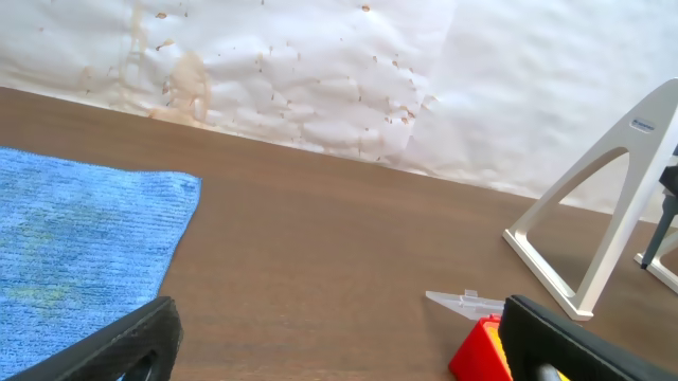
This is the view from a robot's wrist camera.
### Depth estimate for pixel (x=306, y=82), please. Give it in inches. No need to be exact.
Its depth is about 23 in.

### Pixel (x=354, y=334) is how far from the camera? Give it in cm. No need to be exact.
It's about 31 cm away.

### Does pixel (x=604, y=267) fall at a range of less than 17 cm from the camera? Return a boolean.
false

